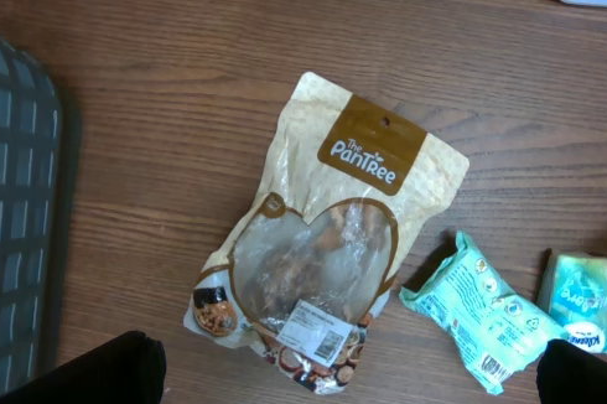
Prompt: Say how the jaws should travel, in their own frame, to arrive at the grey basket at pixel x=5, y=112. No need to be exact.
Response: The fingertips need to go 8 inches to the left, 1 inch up and 7 inches forward.

Prompt: Is the tan Pantree snack bag at pixel x=363, y=175 inside 10 inches of the manipulator's finger tips? Reply YES or NO.
Response: YES.

Prompt: fingertips to the teal packet at pixel x=501, y=329 under 6 inches? Reply YES or NO.
Response: NO.

